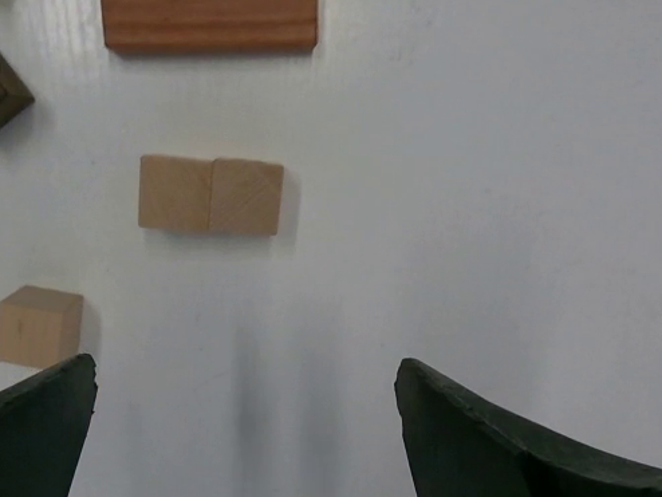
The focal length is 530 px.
Left or right of the gripper: the tan bar at (204, 192)?
=> left
Looking down the gripper's axis, how far ahead of the tips is the tan bar at (204, 192)? Give it in cm. Leave out the unit.
=> 9.6
